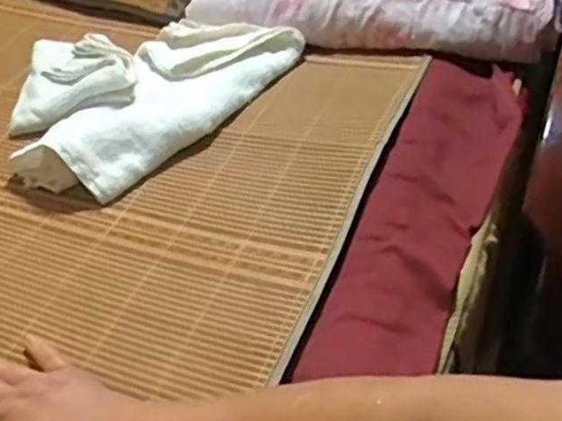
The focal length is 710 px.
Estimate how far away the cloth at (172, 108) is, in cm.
84.3
